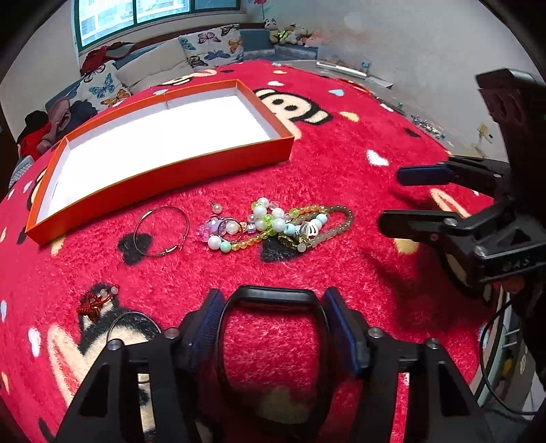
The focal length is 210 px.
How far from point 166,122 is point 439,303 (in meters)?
0.37

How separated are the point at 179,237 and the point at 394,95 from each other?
0.65 metres

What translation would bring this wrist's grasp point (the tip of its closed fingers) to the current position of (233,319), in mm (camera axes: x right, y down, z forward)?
(-24, 15, -13)

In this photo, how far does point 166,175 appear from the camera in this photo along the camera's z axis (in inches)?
5.96

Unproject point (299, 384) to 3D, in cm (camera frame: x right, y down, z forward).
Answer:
(1.5, 8.7, 10.0)

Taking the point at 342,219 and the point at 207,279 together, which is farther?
the point at 342,219

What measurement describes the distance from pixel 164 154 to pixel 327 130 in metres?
0.20

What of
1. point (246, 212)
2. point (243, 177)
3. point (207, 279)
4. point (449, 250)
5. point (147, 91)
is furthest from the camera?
point (147, 91)

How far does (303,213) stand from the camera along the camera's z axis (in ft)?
0.54

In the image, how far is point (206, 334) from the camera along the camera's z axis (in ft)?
0.28

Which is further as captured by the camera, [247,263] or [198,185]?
[198,185]

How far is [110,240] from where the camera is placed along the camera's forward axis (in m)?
0.14

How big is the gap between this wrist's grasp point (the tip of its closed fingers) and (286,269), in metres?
0.02

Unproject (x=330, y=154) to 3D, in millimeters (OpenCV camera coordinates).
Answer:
(64, -92, 214)

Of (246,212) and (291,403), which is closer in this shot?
(291,403)

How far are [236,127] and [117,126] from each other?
19.7 centimetres

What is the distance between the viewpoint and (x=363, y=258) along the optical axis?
0.480 ft

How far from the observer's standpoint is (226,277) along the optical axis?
13.3cm

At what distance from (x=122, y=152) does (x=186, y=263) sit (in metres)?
0.18

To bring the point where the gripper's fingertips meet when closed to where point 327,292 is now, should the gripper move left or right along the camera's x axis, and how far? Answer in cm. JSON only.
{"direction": "right", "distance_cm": 3.0}

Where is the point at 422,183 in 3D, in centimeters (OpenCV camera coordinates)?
(14.0, -5.0, 15.6)

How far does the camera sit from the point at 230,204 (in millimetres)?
167

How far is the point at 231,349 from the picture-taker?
10.8 cm

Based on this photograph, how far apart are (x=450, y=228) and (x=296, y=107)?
26.7 centimetres

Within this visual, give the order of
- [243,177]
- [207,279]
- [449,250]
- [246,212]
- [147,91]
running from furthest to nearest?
[147,91]
[243,177]
[246,212]
[207,279]
[449,250]

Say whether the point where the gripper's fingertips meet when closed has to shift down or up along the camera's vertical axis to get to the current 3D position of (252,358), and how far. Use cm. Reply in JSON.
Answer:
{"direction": "down", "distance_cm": 3.6}

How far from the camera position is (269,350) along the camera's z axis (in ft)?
0.36
